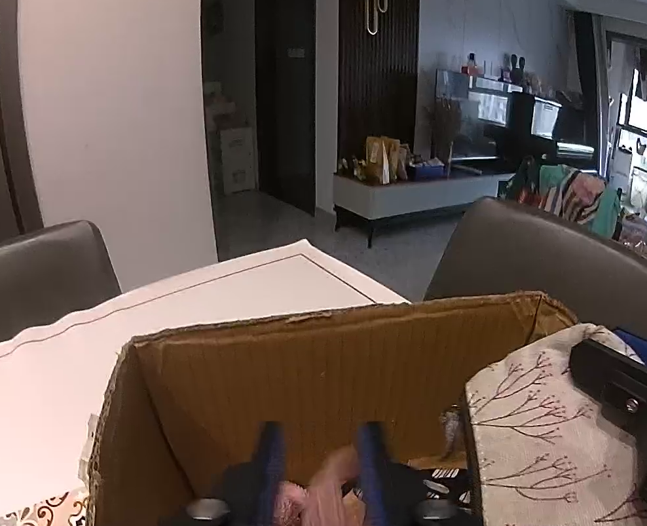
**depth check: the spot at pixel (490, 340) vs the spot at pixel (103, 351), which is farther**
spot at pixel (103, 351)

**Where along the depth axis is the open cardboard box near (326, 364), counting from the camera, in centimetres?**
20.0

